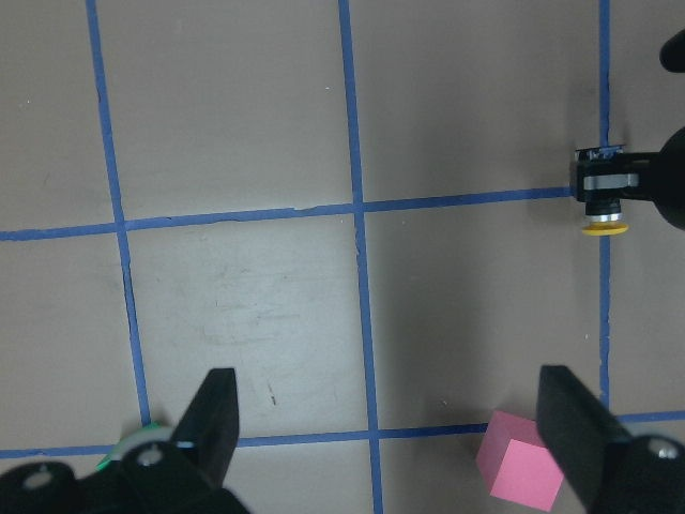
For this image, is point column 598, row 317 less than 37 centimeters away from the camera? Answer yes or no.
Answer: No
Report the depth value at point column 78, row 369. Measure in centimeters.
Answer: 51.4 centimeters
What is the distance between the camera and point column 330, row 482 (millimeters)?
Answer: 528 millimeters
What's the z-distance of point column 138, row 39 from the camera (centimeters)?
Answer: 46.3 centimeters
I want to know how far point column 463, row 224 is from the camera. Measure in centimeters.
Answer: 48.5 centimeters
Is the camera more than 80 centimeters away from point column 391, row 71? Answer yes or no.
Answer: No
